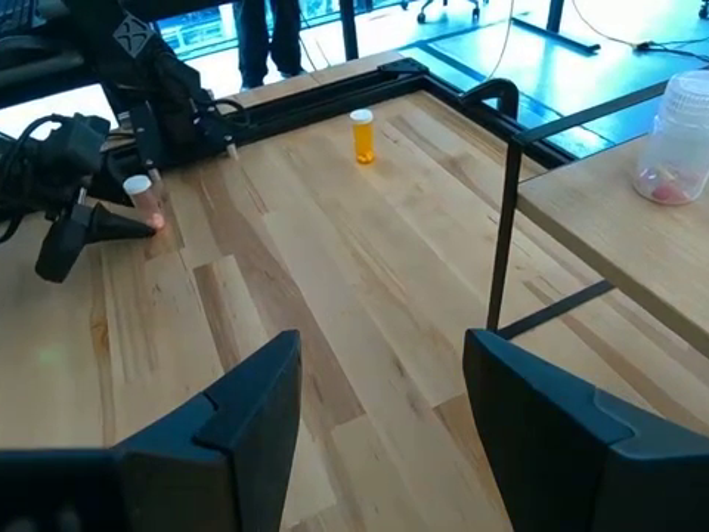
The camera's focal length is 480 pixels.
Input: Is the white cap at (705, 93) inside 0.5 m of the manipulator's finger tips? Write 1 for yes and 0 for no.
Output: 1
